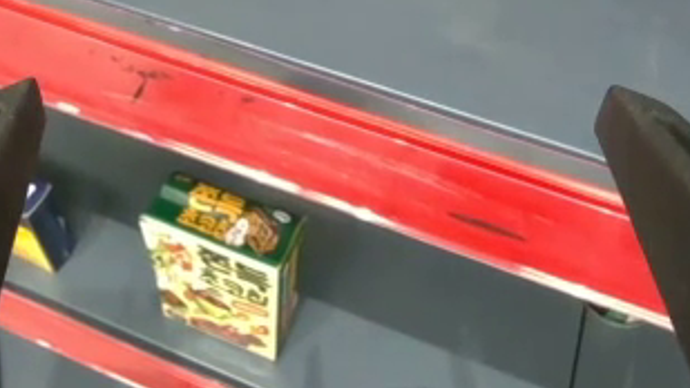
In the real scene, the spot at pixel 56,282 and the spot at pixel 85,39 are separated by 0.448 metres, point to point.
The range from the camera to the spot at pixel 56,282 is 0.673 metres.
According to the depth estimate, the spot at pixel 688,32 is 0.301 metres from the camera.
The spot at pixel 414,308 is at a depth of 0.644 metres.
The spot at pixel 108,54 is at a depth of 0.284 metres.
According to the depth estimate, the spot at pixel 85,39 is 0.282 metres from the camera.
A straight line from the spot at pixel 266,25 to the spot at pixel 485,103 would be 0.090 metres long.
